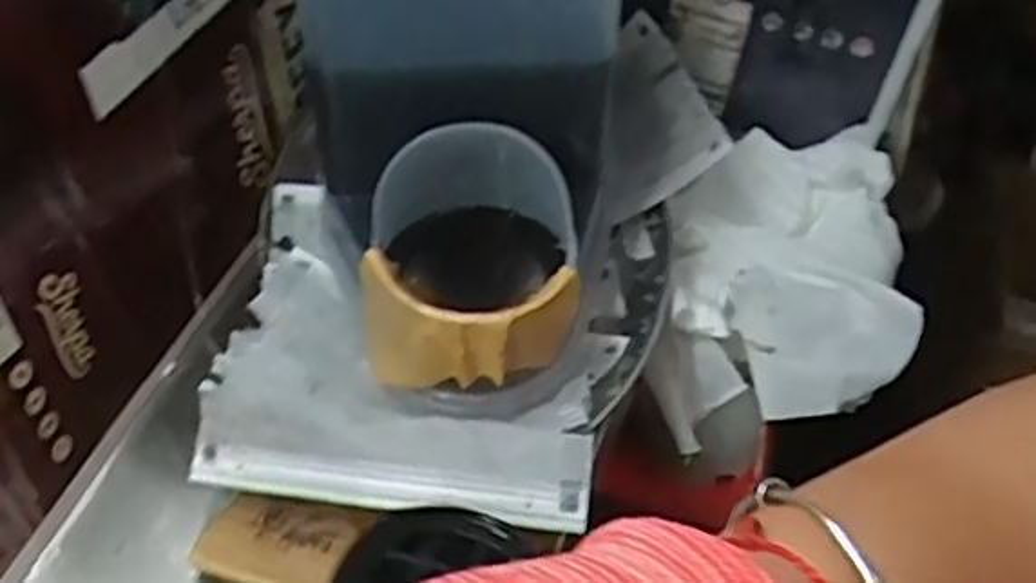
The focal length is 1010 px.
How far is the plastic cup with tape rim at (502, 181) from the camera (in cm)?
43.1
